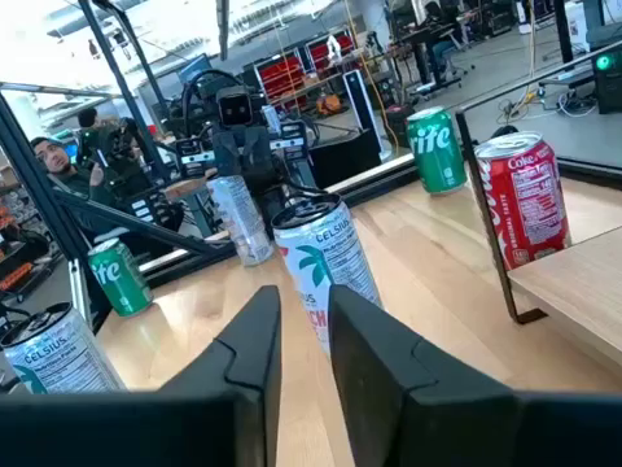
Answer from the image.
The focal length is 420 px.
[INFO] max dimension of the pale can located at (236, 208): 0.149 m.
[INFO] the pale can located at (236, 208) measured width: 0.057 m.
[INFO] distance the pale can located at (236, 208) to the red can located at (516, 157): 0.397 m.
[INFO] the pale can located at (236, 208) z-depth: 0.648 m.
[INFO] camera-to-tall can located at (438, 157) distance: 0.617 m.
